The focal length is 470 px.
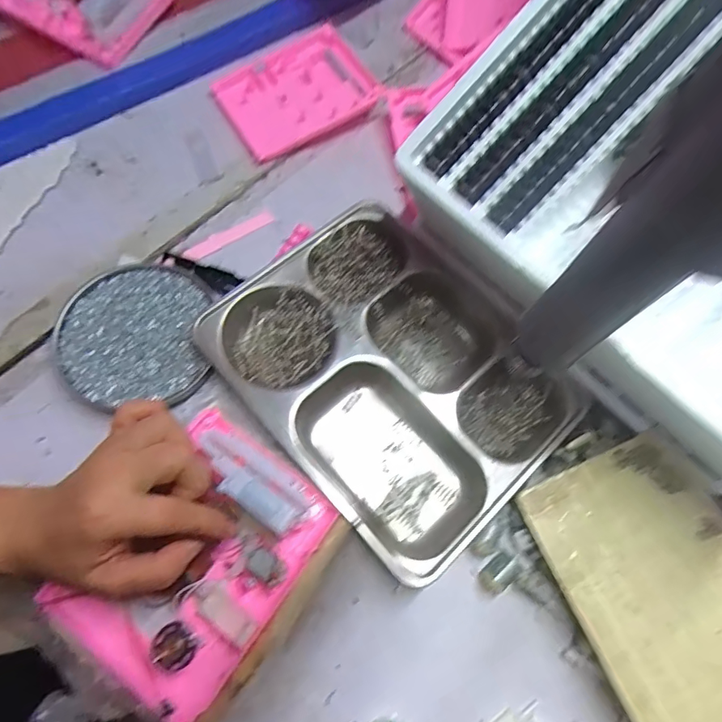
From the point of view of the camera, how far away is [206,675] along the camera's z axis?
31.0 centimetres

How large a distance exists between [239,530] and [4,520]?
0.142m

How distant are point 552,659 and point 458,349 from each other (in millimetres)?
259

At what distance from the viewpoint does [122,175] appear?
1.588 feet

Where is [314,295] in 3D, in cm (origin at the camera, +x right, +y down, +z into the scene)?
(-4.2, -5.9, 42.0)

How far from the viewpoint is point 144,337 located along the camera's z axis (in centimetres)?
41.2

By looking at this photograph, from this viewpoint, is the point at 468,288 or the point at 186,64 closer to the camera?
the point at 468,288

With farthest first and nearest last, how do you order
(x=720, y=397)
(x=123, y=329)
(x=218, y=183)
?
(x=218, y=183)
(x=123, y=329)
(x=720, y=397)

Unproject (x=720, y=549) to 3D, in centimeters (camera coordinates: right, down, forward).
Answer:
(26.2, 13.8, 34.1)

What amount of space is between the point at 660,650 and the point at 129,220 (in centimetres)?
59.0

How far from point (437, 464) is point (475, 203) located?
209 millimetres

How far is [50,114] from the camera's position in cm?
49.0

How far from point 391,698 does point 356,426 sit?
0.201 meters

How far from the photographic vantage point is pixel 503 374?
403mm

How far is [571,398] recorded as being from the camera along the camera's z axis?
40.2cm

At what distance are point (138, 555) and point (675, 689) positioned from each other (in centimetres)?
36.5

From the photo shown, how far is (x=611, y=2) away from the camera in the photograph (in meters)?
0.322

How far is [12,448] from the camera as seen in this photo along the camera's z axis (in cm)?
38.1

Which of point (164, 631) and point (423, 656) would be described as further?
point (423, 656)

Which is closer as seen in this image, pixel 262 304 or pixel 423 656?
pixel 423 656

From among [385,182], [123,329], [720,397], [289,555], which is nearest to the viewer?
[720,397]

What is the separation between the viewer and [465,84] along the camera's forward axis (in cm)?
33.4

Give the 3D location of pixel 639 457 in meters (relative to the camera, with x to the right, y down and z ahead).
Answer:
(0.218, 0.076, 0.365)
